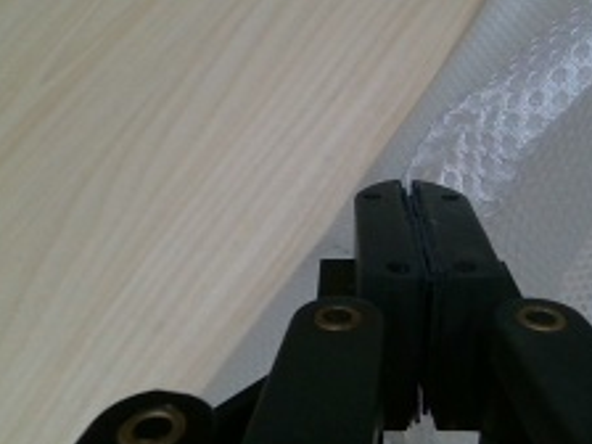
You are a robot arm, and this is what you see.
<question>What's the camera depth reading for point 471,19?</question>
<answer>That's 276 millimetres.</answer>
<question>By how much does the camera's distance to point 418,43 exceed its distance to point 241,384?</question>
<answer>It's 39 millimetres deeper.</answer>
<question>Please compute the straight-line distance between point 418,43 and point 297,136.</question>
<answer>It comes to 76 millimetres.</answer>
